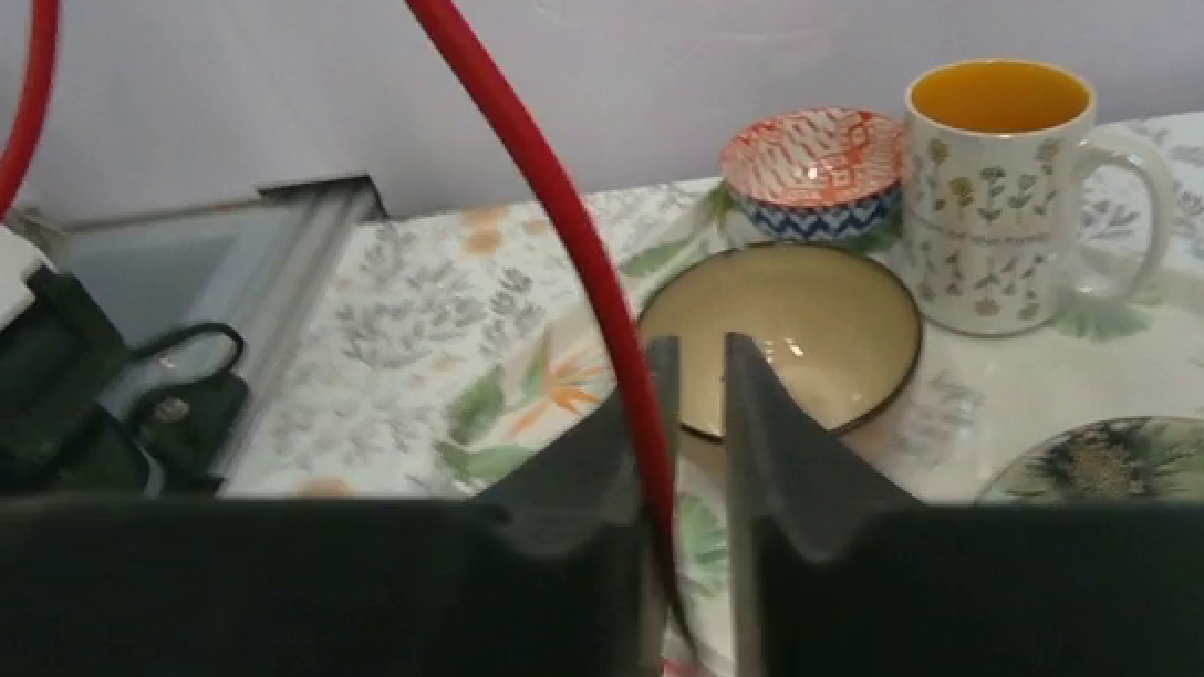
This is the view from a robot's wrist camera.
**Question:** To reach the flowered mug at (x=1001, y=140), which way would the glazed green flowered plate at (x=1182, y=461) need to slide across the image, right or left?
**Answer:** left

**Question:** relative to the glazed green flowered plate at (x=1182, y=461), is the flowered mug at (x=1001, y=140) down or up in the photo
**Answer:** up

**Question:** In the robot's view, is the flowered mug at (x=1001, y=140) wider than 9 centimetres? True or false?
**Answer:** true

